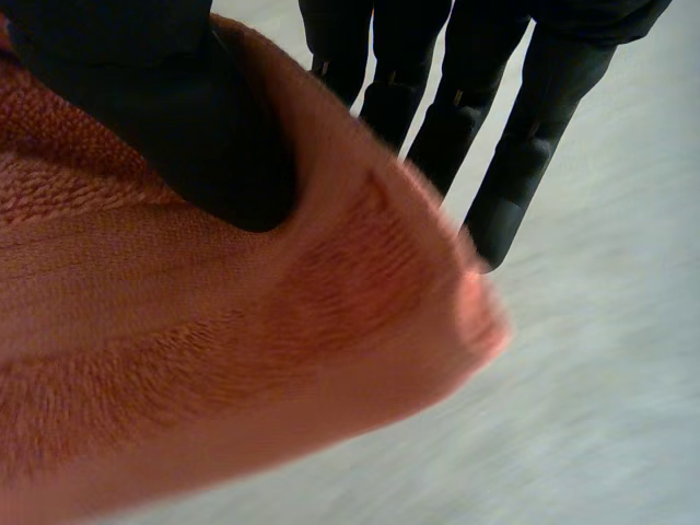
As the crow flies, the surface at <255, 497> to the surface at <673, 217> is 78.4 cm.
Along the camera's viewing axis, the surface at <673, 217> is 73.1 cm out.
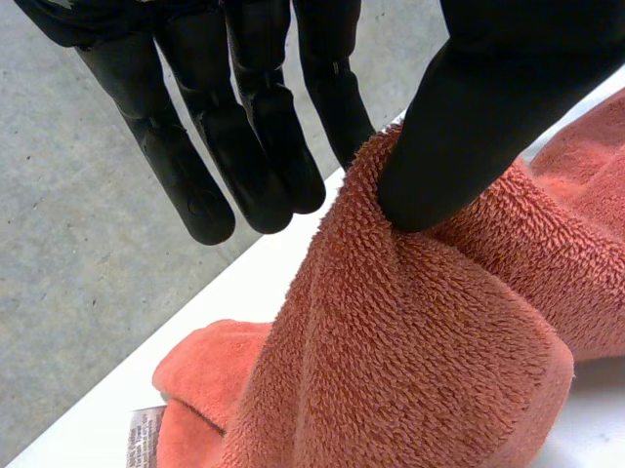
As the crow flies, the surface at <78, 85> to the surface at <104, 235> is 22.9 cm.
Along the camera's viewing axis, the surface at <400, 29> is 93.3 cm out.
